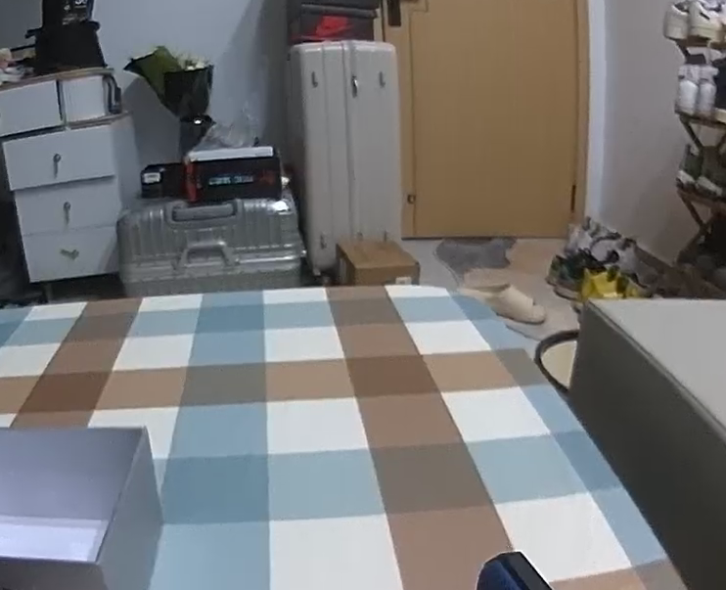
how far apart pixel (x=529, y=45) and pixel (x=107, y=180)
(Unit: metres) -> 1.625 m.
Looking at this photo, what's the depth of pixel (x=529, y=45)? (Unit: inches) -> 84.8 in.
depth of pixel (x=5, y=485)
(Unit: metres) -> 0.275 m.
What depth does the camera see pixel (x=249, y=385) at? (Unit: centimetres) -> 44.4 cm.
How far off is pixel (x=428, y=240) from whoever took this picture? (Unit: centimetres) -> 233.7 cm.
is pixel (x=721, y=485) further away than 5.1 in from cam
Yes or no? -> Yes.
